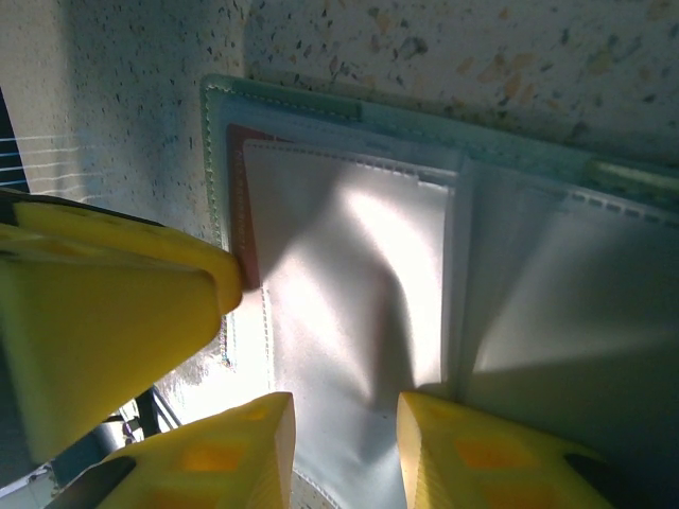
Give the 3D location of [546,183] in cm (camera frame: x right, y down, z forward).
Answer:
(3.0, -1.1, 6.0)

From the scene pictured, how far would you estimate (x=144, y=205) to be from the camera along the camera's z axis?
20.2 cm

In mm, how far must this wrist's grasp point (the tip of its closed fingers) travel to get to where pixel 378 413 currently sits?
14

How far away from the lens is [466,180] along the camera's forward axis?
6.9cm

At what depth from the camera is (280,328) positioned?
0.13 metres

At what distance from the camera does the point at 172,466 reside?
63 mm

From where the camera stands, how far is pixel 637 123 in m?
0.05

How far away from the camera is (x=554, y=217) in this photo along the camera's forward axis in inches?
2.37

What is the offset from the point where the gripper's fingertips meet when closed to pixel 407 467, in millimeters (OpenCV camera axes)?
(12, 8, -9)

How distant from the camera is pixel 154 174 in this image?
0.597ft

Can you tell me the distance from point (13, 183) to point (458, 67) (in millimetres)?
609

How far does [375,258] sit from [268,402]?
3.6 cm

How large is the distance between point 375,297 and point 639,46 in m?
0.06

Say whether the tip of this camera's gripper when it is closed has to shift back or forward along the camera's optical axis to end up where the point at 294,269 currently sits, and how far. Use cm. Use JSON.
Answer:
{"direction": "forward", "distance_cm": 2.0}

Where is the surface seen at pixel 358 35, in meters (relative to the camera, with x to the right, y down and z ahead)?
(0.003, -0.044, 0.082)

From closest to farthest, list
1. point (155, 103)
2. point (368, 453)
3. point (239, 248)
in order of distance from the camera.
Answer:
point (368, 453) → point (239, 248) → point (155, 103)

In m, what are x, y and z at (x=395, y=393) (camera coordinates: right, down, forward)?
(0.013, 0.032, 0.097)

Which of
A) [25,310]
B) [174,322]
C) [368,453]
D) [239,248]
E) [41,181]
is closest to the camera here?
[25,310]

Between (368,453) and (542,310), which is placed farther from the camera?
(368,453)

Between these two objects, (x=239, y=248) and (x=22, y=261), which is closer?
(x=22, y=261)

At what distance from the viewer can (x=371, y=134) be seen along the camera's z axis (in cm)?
8.1

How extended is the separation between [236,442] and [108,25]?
7.32 inches

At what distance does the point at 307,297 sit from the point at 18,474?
0.221 feet

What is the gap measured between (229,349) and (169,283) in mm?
89

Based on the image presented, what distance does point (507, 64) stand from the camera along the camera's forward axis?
0.06 meters

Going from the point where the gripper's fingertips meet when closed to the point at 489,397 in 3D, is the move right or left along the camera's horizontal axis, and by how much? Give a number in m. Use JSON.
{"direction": "right", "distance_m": 0.027}

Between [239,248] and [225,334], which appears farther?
[225,334]
